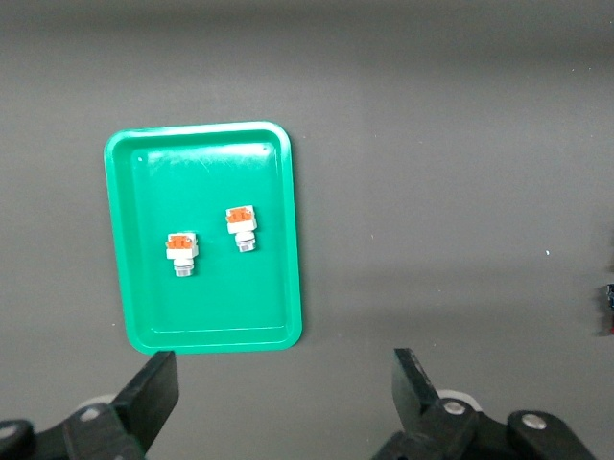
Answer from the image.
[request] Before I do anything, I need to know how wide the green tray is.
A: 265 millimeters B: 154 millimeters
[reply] A: 265 millimeters
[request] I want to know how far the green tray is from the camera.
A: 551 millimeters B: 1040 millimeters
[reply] A: 551 millimeters
